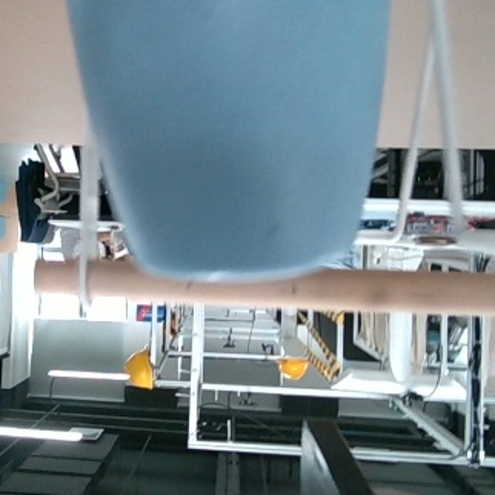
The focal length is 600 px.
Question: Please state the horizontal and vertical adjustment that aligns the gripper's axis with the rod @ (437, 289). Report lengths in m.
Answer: right by 0.092 metres / up by 0.043 metres

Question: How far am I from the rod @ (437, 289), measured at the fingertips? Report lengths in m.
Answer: roughly 0.103 metres

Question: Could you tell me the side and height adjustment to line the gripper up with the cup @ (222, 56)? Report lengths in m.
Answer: right by 0.023 metres / up by 0.103 metres

